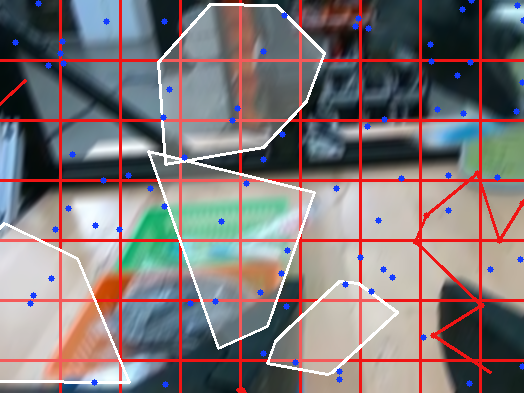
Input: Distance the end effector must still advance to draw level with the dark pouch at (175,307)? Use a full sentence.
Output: The along-axis distance from the fingertips to the dark pouch at (175,307) works out to 7.5 in.
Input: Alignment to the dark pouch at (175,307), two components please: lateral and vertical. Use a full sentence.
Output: Before approaching the dark pouch at (175,307), the arm must first move 4.7 in left and 4.7 in down.
